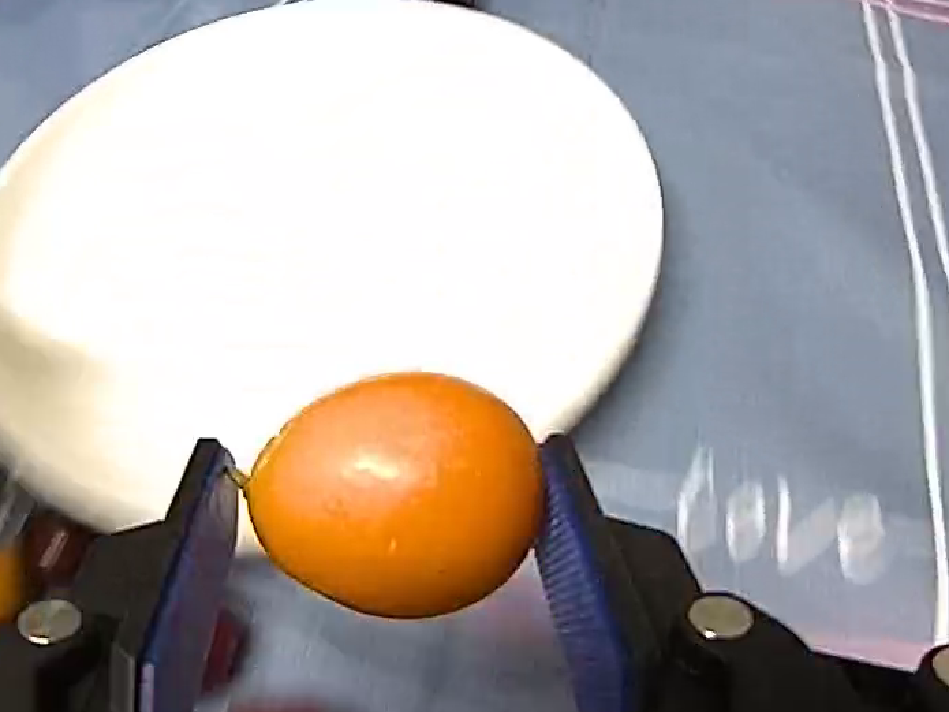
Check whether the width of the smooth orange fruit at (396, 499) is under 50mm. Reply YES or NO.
YES.
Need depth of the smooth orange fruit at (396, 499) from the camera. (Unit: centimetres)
About 9.8cm from the camera.
